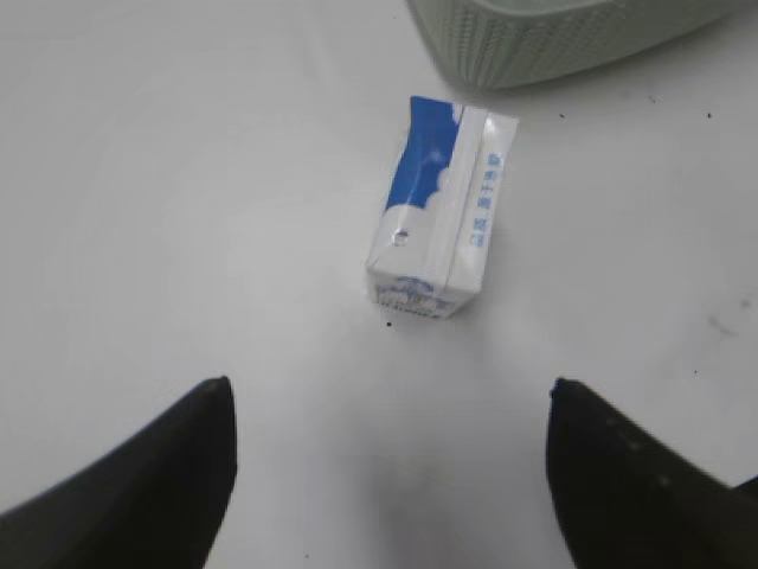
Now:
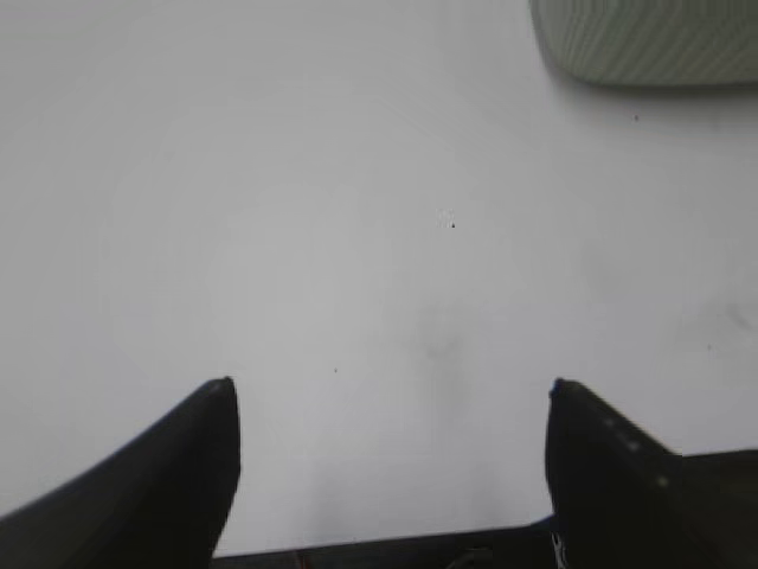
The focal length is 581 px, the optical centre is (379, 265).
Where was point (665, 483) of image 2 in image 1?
on the gripper
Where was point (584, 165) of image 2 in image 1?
[552, 238]
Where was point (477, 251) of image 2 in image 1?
[464, 376]
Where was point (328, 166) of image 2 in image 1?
[274, 320]
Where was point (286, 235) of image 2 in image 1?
[250, 419]
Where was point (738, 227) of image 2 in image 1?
[728, 266]
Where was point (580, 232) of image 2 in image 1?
[567, 321]
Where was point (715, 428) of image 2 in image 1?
hidden
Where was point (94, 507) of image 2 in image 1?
on the gripper
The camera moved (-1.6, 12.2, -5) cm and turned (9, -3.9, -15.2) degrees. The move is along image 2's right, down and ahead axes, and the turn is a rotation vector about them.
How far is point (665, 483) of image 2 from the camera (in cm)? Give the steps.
Same point in image 1: it moves with the camera, so can't triangulate
Depth by eye ≈ 8.0 cm
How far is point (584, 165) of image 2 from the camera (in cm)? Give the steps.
Same point in image 1: (552, 238)
Lens distortion: small
Without the rotation = (552, 238) rotated by (-9, 3.9, 15.2) degrees = (587, 382)
Parallax in y = 382 - 165 = 217 px
Pixels from centre = 382 - 265 = 117 px
Depth = (focal length * move down - pixels from centre * move ahead) / parallax = (581 * 12.2 - 117 * (-5)) / 217 = (7088.2 - (-585)) / 217 = 7673.2 / 217 = 35.4 cm
